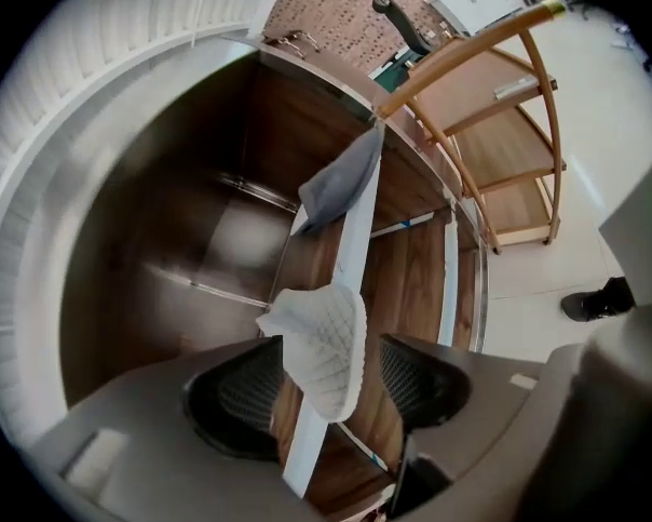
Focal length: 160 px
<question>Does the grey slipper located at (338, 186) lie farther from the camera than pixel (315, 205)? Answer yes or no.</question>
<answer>No.</answer>
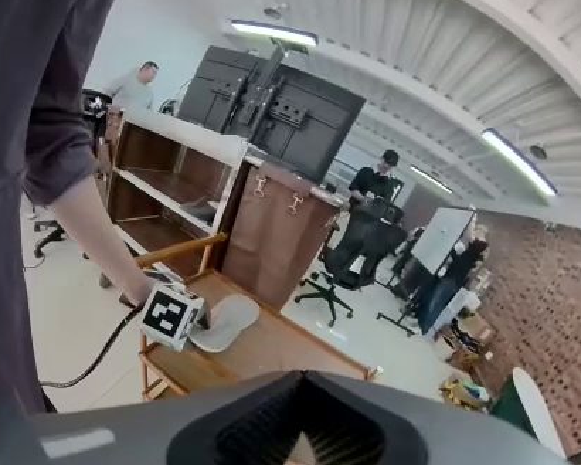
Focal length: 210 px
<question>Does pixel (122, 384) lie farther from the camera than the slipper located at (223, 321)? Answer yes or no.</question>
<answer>Yes.</answer>
